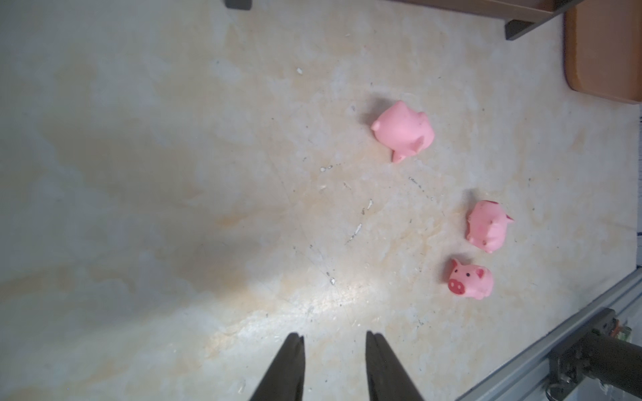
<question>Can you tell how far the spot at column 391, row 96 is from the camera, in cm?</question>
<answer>Roughly 18.6 cm.</answer>
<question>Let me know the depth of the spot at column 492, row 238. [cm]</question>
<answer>The depth is 20.9 cm.</answer>
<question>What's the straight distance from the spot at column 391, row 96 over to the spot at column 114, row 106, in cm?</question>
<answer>About 18.1 cm.</answer>
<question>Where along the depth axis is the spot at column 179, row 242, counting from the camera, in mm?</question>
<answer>Approximately 128 mm.</answer>
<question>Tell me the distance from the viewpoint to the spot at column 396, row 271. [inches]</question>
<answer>I'd estimate 7.7 in.</answer>
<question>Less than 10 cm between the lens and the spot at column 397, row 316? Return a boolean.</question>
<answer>False</answer>
